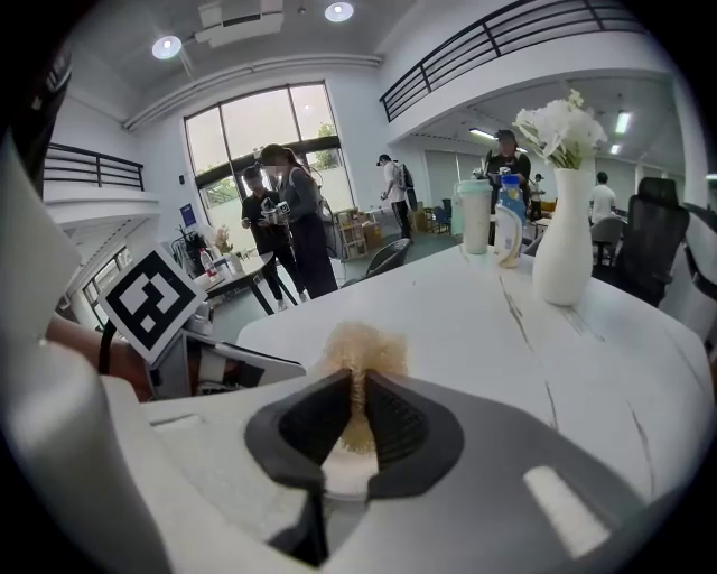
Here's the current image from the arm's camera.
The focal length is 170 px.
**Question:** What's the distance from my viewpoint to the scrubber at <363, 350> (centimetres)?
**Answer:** Maybe 11.2 cm.

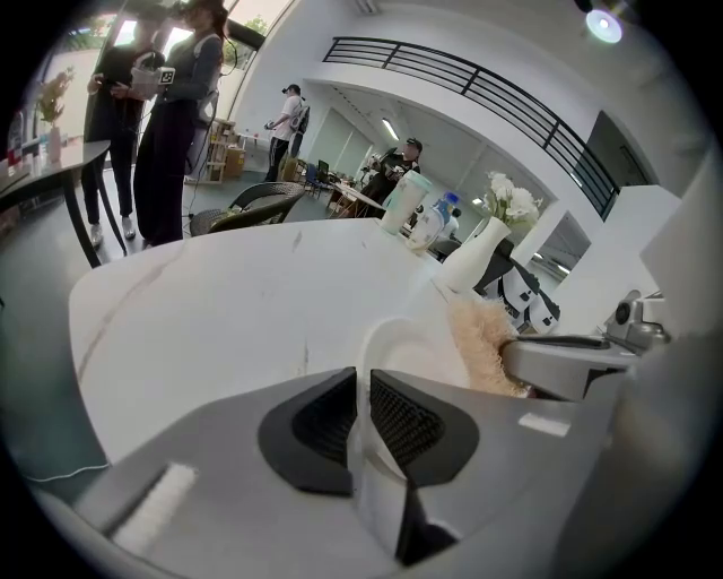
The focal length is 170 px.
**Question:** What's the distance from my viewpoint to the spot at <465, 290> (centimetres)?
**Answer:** Maybe 40.2 cm.

